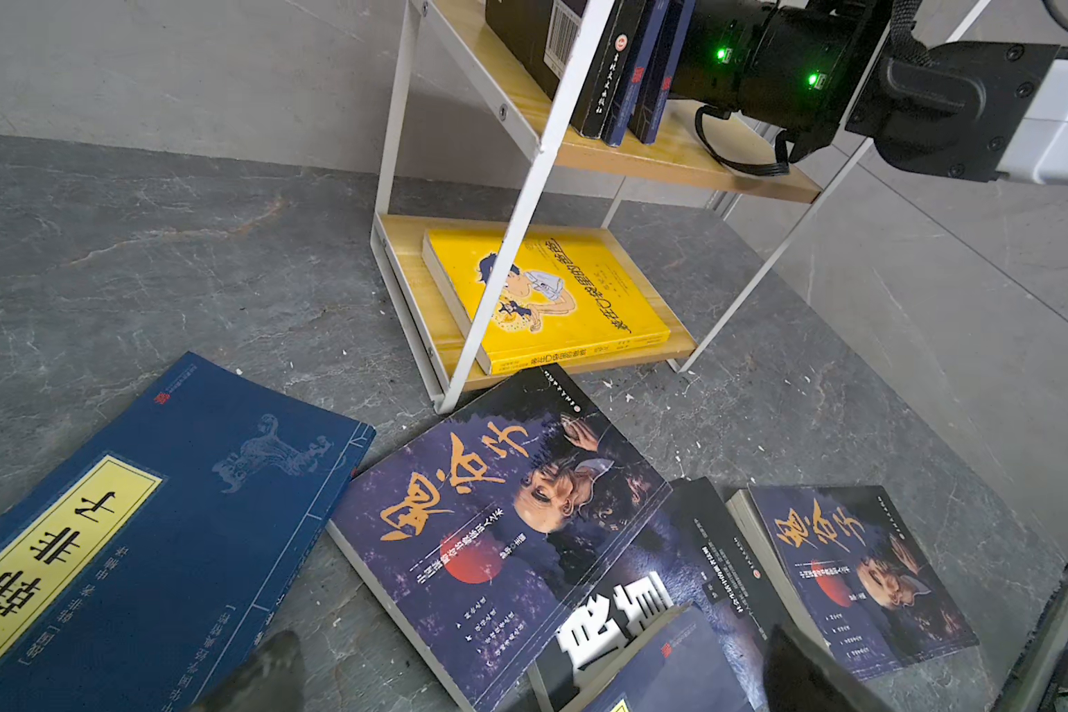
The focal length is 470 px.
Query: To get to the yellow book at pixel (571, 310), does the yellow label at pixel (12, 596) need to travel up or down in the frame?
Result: up
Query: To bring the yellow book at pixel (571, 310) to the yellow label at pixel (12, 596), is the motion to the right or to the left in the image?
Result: left
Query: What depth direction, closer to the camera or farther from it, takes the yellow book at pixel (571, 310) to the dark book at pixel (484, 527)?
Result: closer
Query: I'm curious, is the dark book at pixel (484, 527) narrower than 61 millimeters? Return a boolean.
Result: false
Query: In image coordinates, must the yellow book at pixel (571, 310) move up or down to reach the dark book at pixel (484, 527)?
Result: down
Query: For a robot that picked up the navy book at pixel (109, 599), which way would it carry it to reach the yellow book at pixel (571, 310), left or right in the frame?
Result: right
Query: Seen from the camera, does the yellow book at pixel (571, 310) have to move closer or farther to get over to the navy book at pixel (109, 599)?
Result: closer
